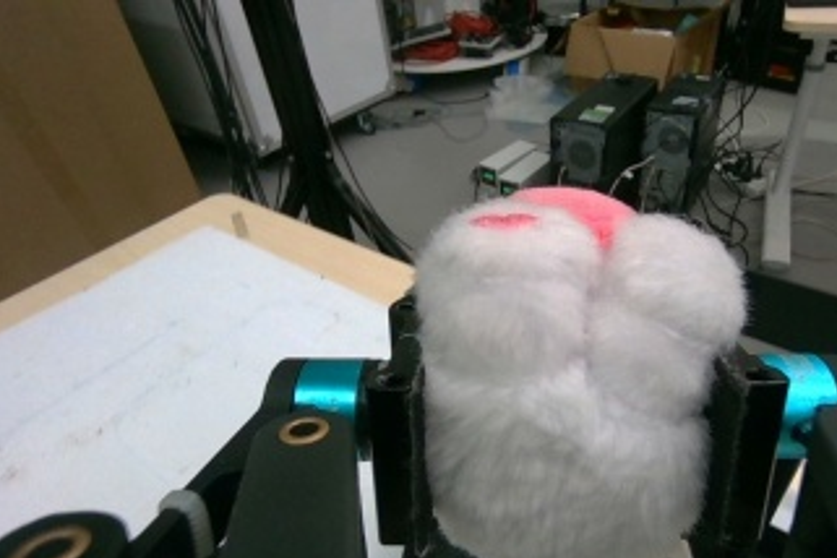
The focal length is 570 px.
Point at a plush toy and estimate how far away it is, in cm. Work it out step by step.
Position in the image: (572, 392)
Edges: (426, 384), (710, 384)
Size in the image = 710 - 426 = 284 px
True size: about 4.2 cm
Distance = focal length * true size / size in the image = 570 * 4.2 / 284 = 8.4 cm
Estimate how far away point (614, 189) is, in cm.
163.3
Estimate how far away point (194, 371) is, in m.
0.443
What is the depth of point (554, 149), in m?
1.582
